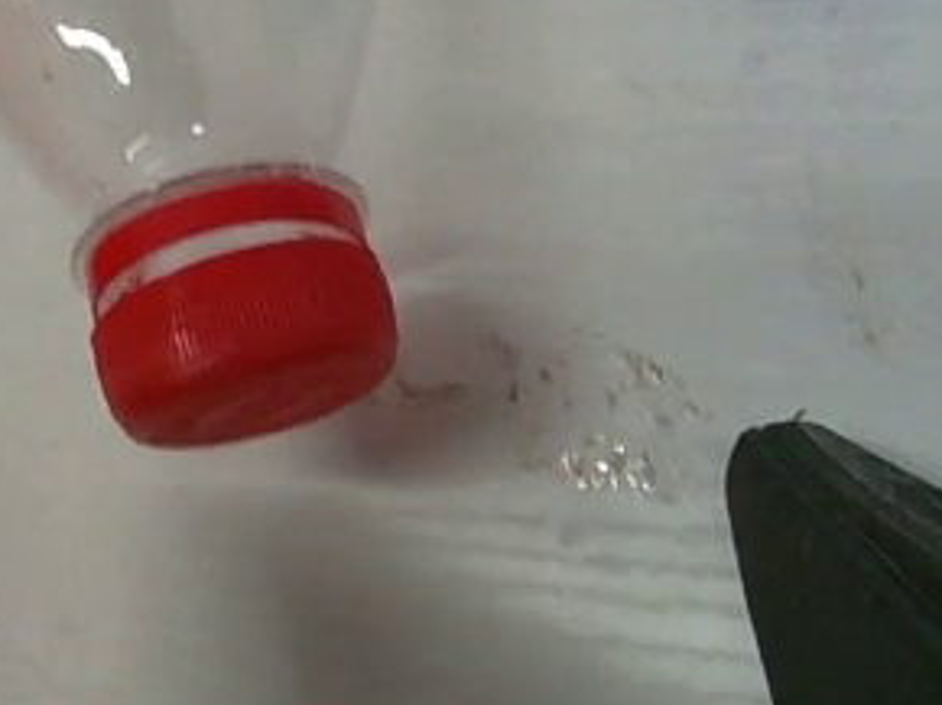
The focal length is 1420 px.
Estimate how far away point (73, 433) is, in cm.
20.0
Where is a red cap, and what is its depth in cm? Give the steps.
Position in the image: (241, 284)
Endpoints: (94, 346), (384, 274)
Span in the image = √((384 − 94)² + (346 − 274)²) = 299 px
True span ≈ 3.1 cm
Depth = focal length × true span ÷ span in the image = 1420 × 3.1 ÷ 299 = 14.7 cm
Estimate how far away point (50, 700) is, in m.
0.190
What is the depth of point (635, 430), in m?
0.162
